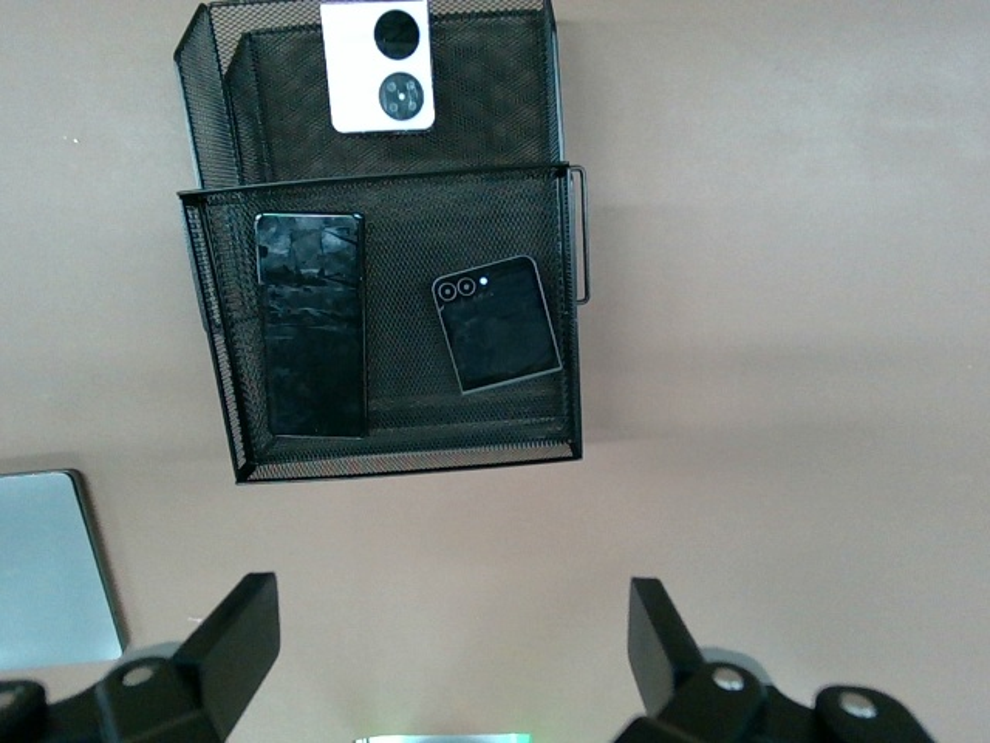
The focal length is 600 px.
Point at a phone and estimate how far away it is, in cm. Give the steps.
Position in the image: (311, 254)
Endpoints: (309, 215), (313, 436)
Apparent size = √((313 − 309)² + (436 − 215)²) = 221 px
Real size ≈ 15.2 cm
Distance from the camera = focal length × real size ÷ apparent size = 600 × 15.2 ÷ 221 = 41.3 cm
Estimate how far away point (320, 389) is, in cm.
41.4
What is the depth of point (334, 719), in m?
0.655
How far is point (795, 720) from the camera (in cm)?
10.1
